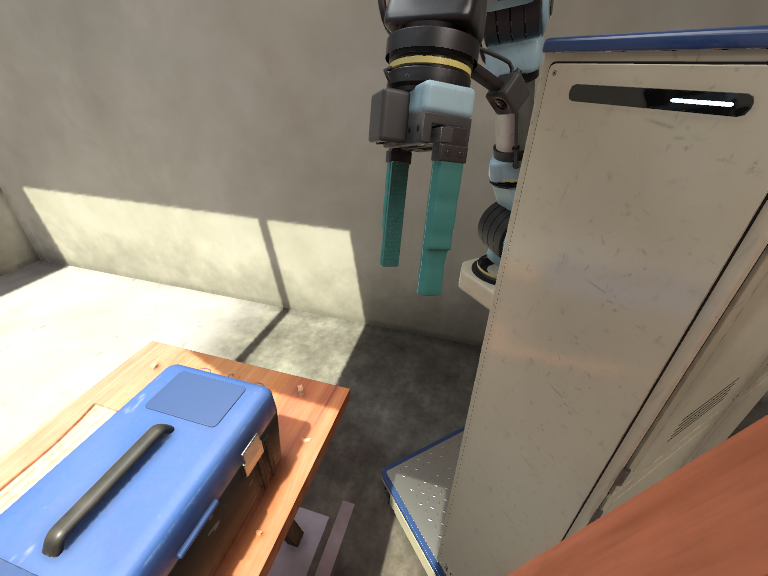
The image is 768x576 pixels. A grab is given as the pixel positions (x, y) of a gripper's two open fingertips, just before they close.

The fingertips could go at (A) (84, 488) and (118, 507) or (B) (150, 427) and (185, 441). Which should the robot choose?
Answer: A

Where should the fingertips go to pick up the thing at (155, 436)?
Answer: [[97, 472], [138, 486]]

